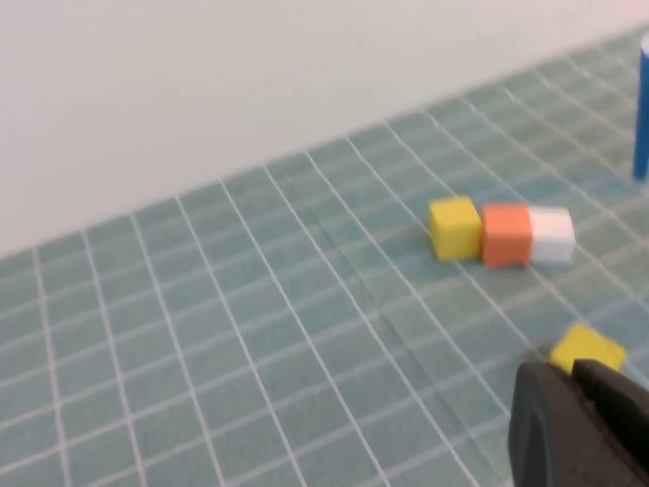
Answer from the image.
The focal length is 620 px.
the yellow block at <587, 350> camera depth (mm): 412
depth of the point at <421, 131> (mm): 708
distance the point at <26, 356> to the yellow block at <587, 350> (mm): 441
